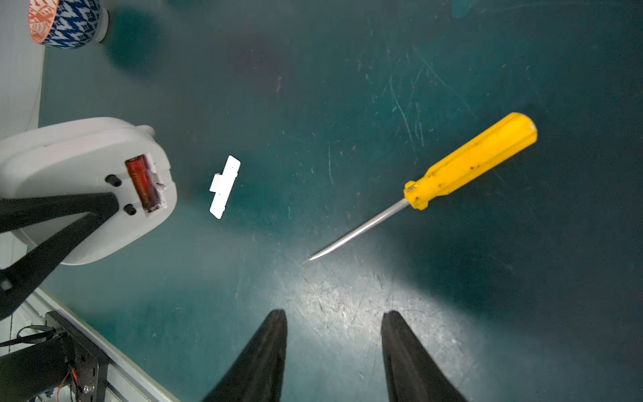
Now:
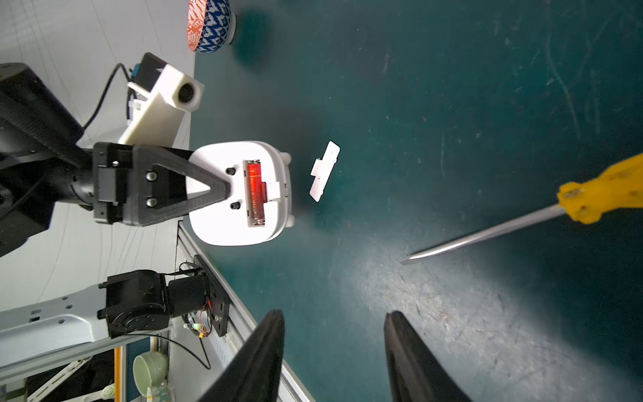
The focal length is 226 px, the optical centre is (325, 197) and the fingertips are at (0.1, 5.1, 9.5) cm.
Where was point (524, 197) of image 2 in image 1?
[386, 195]
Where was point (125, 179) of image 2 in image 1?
out of view
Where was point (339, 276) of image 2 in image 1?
[247, 293]
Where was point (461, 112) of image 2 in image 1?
[340, 129]
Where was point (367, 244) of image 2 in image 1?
[272, 254]
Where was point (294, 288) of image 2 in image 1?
[196, 319]
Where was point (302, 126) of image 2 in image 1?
[198, 140]
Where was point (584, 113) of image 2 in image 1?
[414, 132]
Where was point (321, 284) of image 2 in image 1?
[228, 306]
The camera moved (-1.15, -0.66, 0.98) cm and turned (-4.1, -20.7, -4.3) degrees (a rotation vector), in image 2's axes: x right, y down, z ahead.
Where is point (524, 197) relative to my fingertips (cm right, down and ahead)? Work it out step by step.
Match in image 1: (386, 195)
Lens distortion: small
With the camera's turn undone = (386, 195) rotated by (4.1, 20.7, 4.3) degrees = (489, 186)
Parallax in x = 489 - 524 = -35 px
Pixels from centre = 489 - 325 = 164 px
Depth = (focal length * move right - pixels from centre * move ahead) / parallax = (226 * (-1.15) - 164 * 0.98) / (-35) = (-259.9 - 160.72) / (-35) = -420.62 / (-35) = 12.0 cm
Right of the camera = (x - centre x) * depth / focal length = (524 - 325) * 12.0 / 226 = 10.6 cm
Down from the camera = (y - centre y) * depth / focal length = (197 - 197) * 12.0 / 226 = 0.0 cm
From the fingertips = (right, down, depth) - fingertips = (10.6, 0.0, 12.0) - (0.1, 5.1, 9.5) = (10.5, -5.1, 2.5) cm
Between the fingers? no
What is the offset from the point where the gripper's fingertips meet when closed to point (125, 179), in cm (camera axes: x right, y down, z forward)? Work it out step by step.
Match in image 1: out of view, so can't triangulate
Depth ~ 18.8 cm
Right of the camera ~ -16.8 cm
Down from the camera ~ -1.3 cm
From the fingertips = (right, down, depth) - fingertips = (-16.8, -1.3, 18.8) - (0.1, 5.1, 9.5) = (-16.9, -6.4, 9.3) cm
Between the fingers? no
